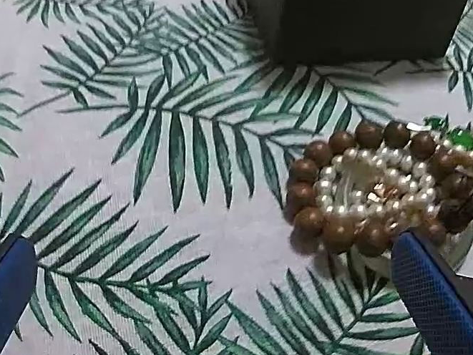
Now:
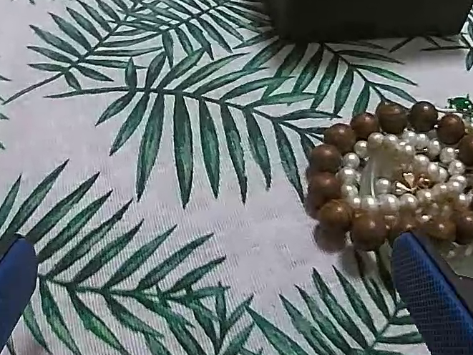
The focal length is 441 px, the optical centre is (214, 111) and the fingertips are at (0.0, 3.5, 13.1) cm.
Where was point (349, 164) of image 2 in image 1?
[325, 177]
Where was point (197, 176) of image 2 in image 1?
[188, 185]
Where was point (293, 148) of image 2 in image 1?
[276, 162]
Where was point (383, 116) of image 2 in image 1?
[360, 134]
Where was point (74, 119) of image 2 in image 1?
[81, 134]
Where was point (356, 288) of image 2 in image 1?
[326, 288]
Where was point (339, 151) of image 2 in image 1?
[316, 165]
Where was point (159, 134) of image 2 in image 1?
[156, 148]
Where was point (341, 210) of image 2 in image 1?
[314, 217]
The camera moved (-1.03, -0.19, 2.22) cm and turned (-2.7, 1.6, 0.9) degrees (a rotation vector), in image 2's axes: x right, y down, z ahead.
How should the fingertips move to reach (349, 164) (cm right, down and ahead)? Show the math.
Match in image 1: (325, 177)
Lens distortion: small
With the camera's turn undone = (325, 177) rotated by (2.7, -1.6, -0.9) degrees = (312, 154)
Parallax in x = 312 − 349 = -37 px
Pixels from centre = 312 − 214 = 98 px
Depth = (focal length × move right − pixels from centre × move ahead) ÷ parallax = (441 × (-1.03) − 98 × 2.22) ÷ (-37) = (-454.23 − 217.56) ÷ (-37) = -671.79 ÷ (-37) = 18.2 cm
Right of the camera ≈ 5.8 cm
Down from the camera ≈ 2.3 cm
Offset = (right, down, depth) − fingertips = (5.8, 2.3, 18.2) − (0.0, 3.5, 13.1) = (5.8, -1.2, 5.1) cm
Between the fingers? no
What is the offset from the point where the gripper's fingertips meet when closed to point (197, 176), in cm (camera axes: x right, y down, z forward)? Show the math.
Match in image 1: (188, 185)
Lens distortion: small
With the camera's turn undone = (188, 185) rotated by (2.7, -1.6, -0.9) degrees = (177, 164)
Parallax in x = 177 − 197 = -20 px
Pixels from centre = 177 − 214 = -37 px
Depth = (focal length × move right − pixels from centre × move ahead) ÷ parallax = (441 × (-1.03) − (-37) × 2.22) ÷ (-20) = (-454.23 − (-82.14)) ÷ (-20) = -372.09 ÷ (-20) = 18.6 cm
Right of the camera = (x − centre x) × depth ÷ focal length = (197 − 214) × 18.6 ÷ 441 = -0.7 cm
Down from the camera = (y − centre y) × depth ÷ focal length = (176 − 111) × 18.6 ÷ 441 = 2.7 cm
Offset = (right, down, depth) − fingertips = (-0.7, 2.7, 18.6) − (0.0, 3.5, 13.1) = (-0.7, -0.8, 5.5) cm
Between the fingers? no
